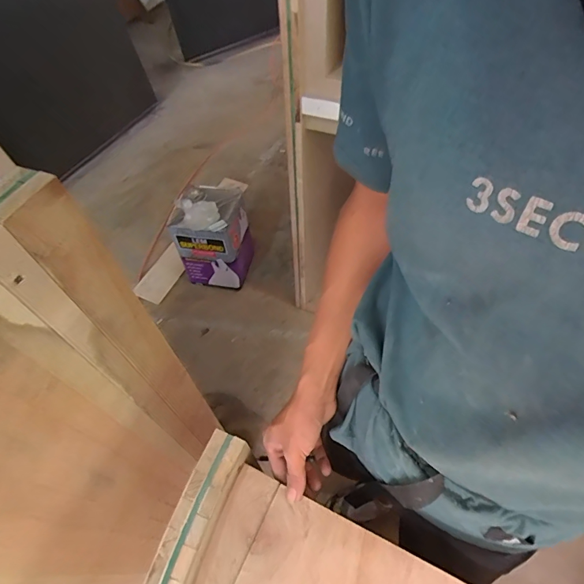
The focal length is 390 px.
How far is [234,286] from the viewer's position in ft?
6.03

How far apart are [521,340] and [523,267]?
1.94 inches

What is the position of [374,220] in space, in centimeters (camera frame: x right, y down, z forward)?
(9.0, -7.9, 43.0)

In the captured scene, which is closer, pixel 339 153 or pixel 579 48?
pixel 579 48

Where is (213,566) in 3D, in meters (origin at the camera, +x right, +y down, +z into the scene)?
(-0.087, 0.304, 0.435)

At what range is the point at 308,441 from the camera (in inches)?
17.76

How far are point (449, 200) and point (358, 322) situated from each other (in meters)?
0.19

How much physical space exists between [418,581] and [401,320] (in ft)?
0.97

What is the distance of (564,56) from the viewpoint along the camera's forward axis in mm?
148

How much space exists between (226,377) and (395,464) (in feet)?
4.13

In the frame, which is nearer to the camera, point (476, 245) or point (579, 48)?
point (579, 48)

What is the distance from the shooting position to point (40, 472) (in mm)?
421

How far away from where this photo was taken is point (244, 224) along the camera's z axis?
5.744ft

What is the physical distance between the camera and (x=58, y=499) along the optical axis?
0.46 m

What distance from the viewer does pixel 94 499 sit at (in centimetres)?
53.5

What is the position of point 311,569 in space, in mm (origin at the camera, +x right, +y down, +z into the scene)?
(22, 306, 433)

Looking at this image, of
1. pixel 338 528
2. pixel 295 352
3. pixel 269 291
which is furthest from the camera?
pixel 269 291

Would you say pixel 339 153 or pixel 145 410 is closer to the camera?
pixel 339 153

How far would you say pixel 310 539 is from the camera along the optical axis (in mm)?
448

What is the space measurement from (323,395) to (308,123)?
752 mm

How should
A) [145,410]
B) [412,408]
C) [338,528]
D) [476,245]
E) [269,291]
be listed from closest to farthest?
1. [476,245]
2. [412,408]
3. [338,528]
4. [145,410]
5. [269,291]

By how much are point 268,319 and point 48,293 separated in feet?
4.57

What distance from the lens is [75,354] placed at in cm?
40.6
